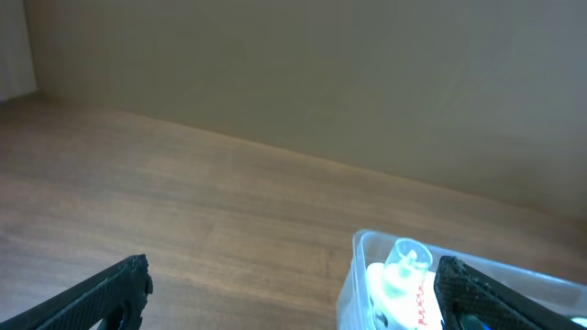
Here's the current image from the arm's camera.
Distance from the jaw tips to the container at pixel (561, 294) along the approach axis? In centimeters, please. 15.3 cm
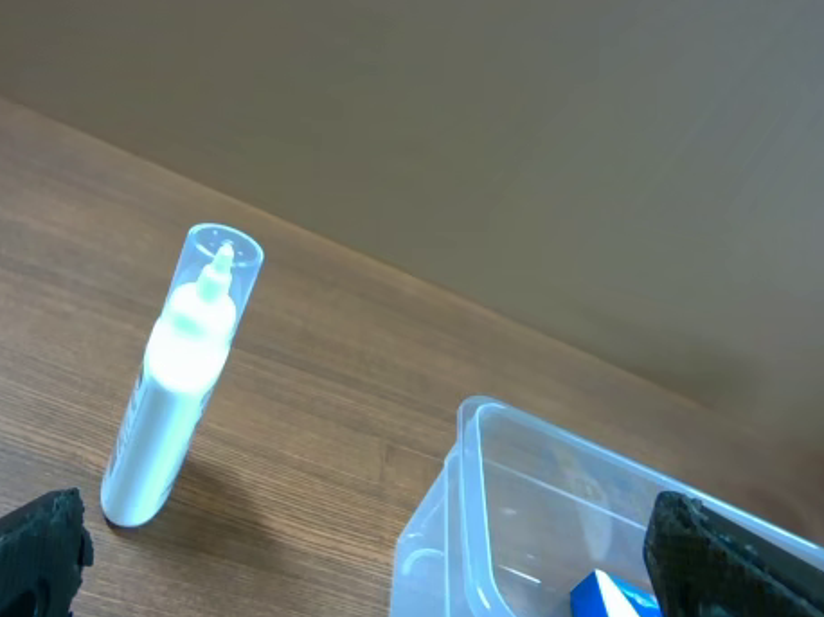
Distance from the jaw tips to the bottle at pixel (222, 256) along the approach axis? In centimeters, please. 13.8 cm
